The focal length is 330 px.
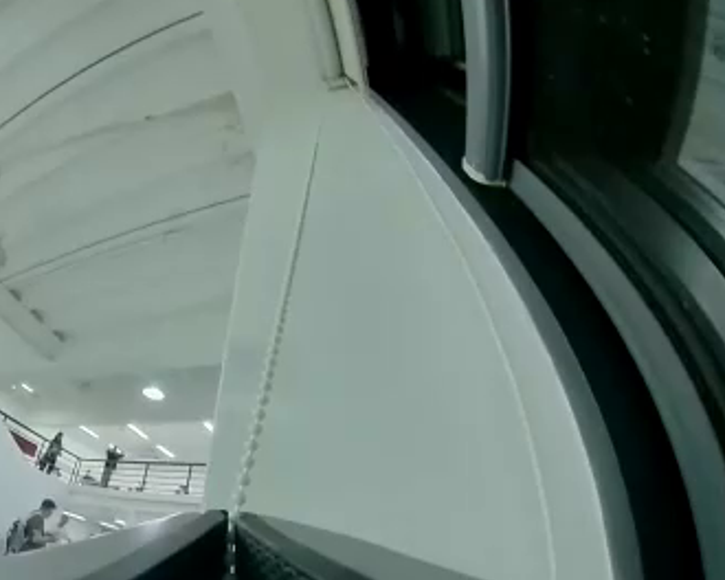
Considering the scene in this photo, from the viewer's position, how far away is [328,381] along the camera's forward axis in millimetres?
214

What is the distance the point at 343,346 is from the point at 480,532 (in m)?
0.14

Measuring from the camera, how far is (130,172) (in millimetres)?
1114

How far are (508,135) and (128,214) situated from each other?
147.3cm

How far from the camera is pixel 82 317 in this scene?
152.3cm

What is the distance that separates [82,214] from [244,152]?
2.654ft

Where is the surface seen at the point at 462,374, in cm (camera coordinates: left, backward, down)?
(-6.4, -21.3, 5.1)

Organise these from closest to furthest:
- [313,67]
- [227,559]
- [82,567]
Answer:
[82,567]
[227,559]
[313,67]

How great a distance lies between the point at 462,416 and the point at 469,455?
0.076 ft

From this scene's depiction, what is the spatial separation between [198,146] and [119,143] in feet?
1.05

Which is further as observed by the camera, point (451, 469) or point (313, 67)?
point (313, 67)

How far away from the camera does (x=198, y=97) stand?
102.6 cm

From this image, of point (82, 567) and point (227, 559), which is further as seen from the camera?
point (227, 559)

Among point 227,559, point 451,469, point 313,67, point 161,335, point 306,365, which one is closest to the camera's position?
point 227,559

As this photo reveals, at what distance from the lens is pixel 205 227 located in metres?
1.36

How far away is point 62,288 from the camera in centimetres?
136.8

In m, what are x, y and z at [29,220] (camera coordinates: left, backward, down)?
(1.517, -1.076, -0.434)

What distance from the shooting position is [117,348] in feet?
5.16

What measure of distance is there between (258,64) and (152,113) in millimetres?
476

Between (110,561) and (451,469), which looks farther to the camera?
(451,469)

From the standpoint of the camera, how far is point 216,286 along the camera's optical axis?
1.57 meters

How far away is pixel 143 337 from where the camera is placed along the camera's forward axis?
5.325 ft

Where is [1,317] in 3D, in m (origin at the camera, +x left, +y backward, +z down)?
(2.055, -1.184, 0.051)
